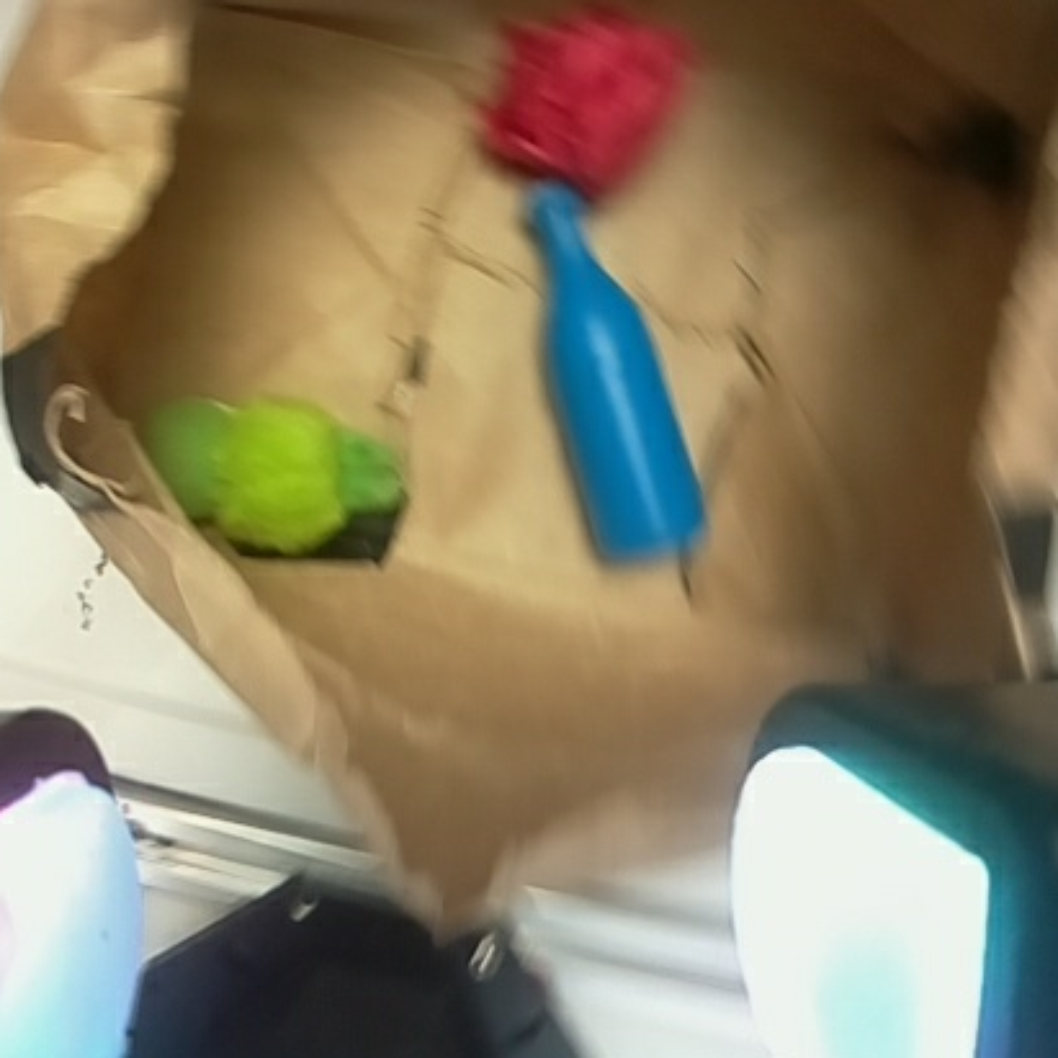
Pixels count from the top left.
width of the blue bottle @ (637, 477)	1.2 inches
